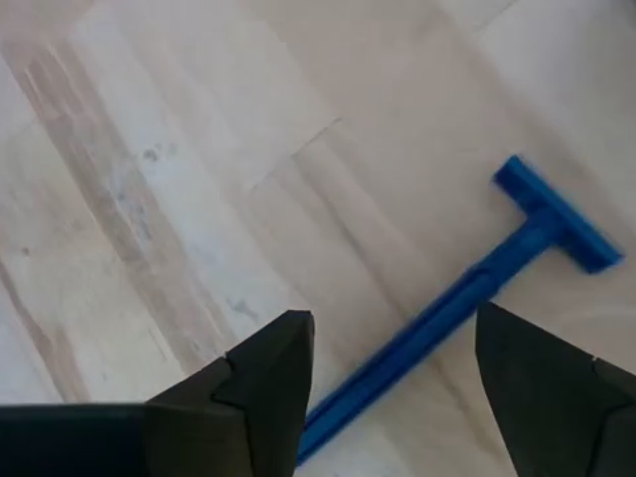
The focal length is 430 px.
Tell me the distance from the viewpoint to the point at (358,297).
13.2 cm
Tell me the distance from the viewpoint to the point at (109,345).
15.8 cm
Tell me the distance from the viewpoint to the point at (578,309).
11.4 cm
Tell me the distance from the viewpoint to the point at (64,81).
17.4 cm
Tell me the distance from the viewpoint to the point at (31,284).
17.1 cm
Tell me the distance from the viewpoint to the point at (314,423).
12.4 cm
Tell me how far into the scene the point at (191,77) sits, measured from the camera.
15.7 cm
